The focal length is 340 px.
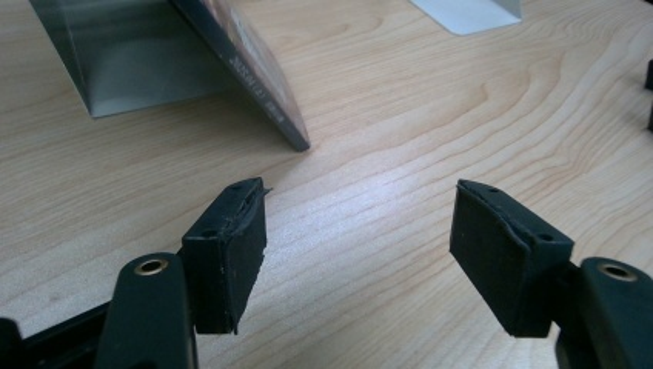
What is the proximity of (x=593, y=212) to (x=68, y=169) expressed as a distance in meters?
0.253

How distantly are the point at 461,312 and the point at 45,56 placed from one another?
0.244 metres

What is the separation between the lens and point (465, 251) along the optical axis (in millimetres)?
92

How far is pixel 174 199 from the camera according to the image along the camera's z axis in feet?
0.463

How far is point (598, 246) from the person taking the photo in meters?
0.161

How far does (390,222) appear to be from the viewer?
152 millimetres

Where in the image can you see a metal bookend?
(131, 59)

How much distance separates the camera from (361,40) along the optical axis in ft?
0.783

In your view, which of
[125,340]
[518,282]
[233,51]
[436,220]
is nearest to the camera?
[125,340]

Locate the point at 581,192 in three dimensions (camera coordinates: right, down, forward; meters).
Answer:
(0.139, 0.004, 0.181)

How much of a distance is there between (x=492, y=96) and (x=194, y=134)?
0.189 meters

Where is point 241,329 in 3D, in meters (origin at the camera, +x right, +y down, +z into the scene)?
(-0.030, 0.051, 0.116)

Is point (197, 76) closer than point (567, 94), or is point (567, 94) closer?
point (197, 76)

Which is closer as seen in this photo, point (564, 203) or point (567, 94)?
point (564, 203)

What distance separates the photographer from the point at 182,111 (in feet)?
0.564

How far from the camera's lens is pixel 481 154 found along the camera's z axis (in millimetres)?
188

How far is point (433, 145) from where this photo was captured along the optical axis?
0.609 ft

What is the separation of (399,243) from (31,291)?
0.136m
